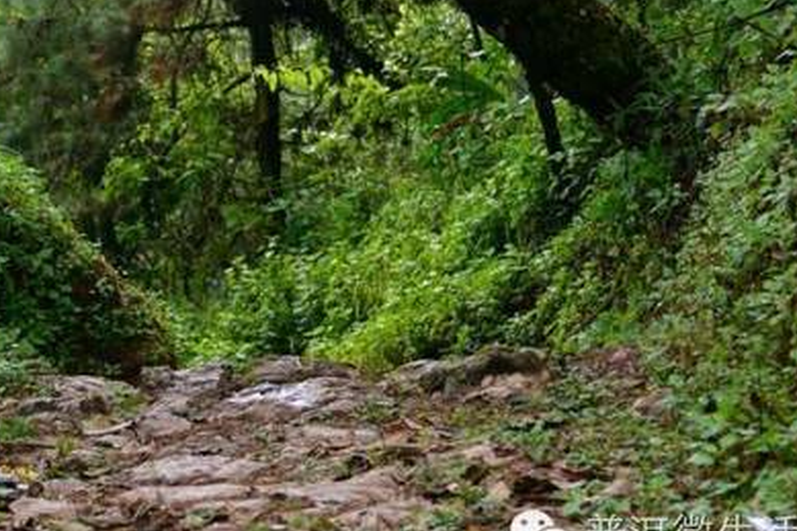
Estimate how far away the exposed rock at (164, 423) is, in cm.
539.5
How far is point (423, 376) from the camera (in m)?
5.668
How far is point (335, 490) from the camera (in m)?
3.646
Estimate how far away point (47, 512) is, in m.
3.754
